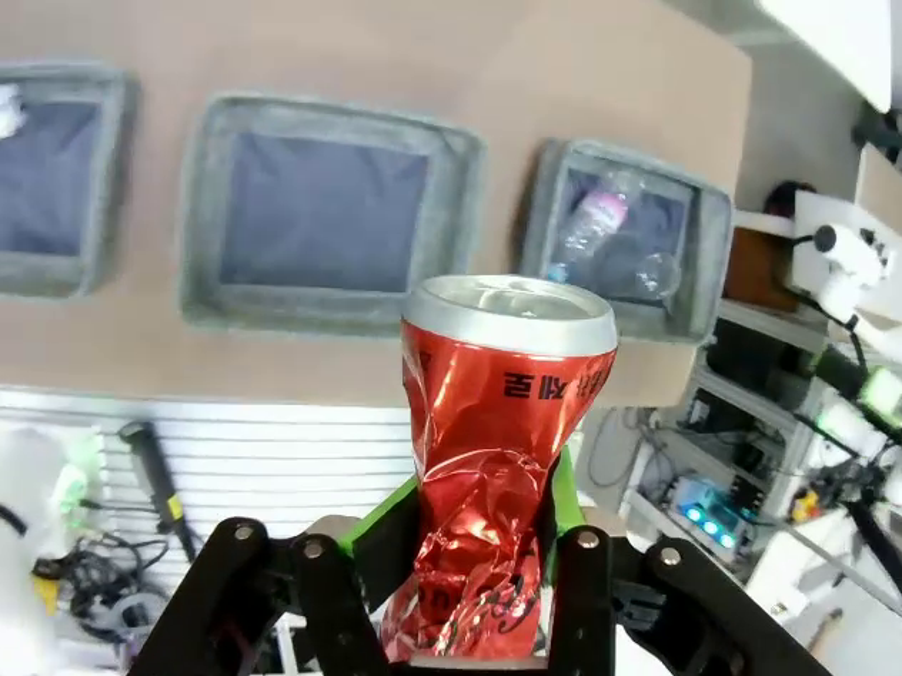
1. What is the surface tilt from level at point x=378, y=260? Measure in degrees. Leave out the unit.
2
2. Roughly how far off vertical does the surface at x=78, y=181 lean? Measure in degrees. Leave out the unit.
87
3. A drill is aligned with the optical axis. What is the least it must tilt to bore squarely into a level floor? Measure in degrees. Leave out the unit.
26
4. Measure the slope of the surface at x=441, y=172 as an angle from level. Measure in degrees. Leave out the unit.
26
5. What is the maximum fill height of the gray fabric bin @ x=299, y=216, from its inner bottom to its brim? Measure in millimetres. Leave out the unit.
63
